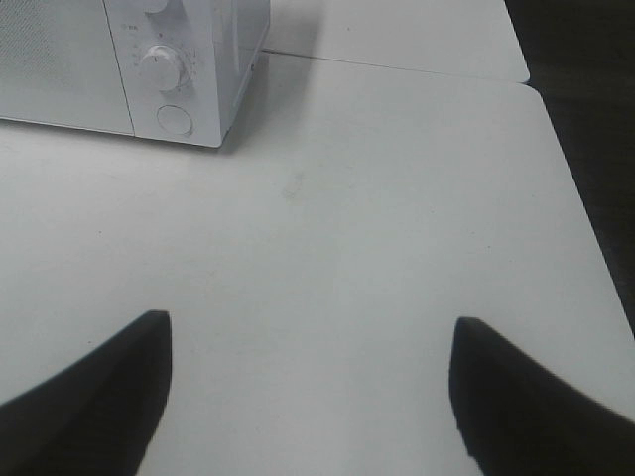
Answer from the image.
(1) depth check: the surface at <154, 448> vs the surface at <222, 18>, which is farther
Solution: the surface at <222, 18>
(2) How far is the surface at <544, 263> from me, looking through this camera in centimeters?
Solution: 46.4 cm
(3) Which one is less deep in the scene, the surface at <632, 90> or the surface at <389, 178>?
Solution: the surface at <389, 178>
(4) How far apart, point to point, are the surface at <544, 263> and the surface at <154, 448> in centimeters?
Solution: 36.3 cm
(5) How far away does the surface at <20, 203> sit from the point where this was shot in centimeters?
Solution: 47.6 cm
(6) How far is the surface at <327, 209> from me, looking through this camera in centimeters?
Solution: 49.3 cm
